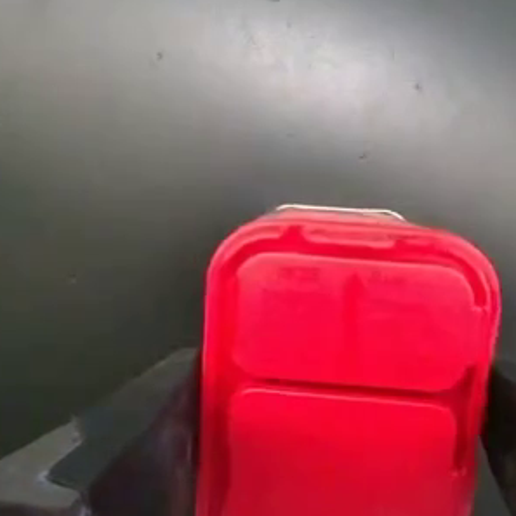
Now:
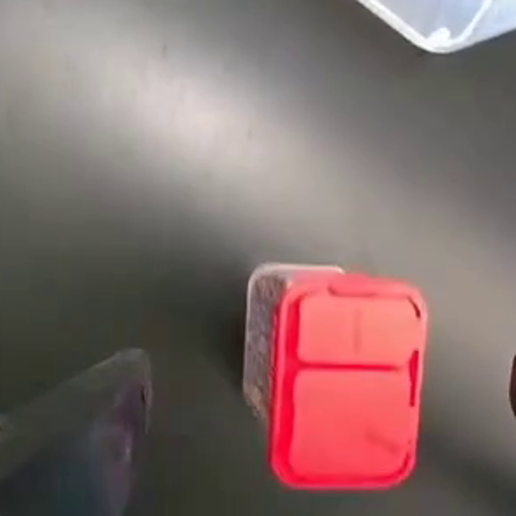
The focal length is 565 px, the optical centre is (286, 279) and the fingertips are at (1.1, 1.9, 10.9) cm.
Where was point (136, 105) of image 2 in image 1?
[246, 67]
